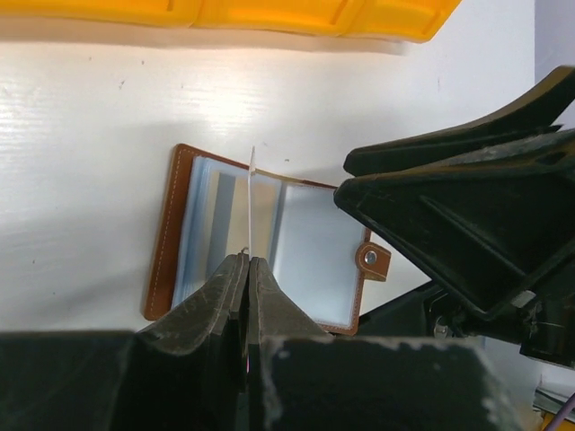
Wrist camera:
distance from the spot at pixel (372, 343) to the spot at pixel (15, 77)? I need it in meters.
About 0.205 m
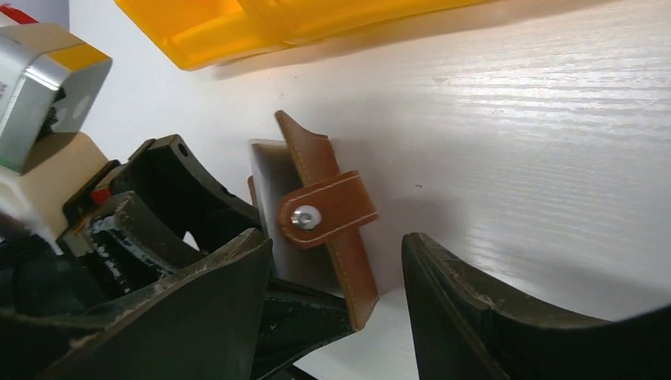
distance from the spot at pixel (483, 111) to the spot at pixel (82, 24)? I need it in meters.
About 0.556 m
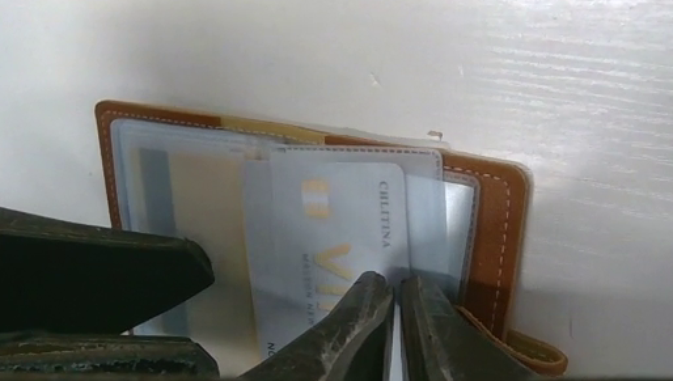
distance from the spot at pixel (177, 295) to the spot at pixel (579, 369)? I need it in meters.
About 0.124 m
